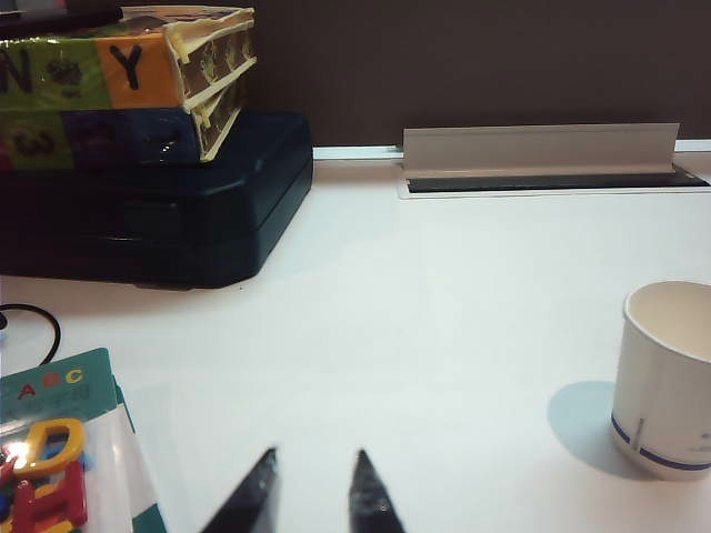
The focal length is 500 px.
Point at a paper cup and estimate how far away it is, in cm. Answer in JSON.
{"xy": [667, 379], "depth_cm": 23.4}
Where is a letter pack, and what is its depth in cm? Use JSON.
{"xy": [50, 445], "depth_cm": 24.2}
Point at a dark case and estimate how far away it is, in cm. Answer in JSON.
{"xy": [168, 212], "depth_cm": 39.9}
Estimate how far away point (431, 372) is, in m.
0.339
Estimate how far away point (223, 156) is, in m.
0.461
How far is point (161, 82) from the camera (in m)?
0.380
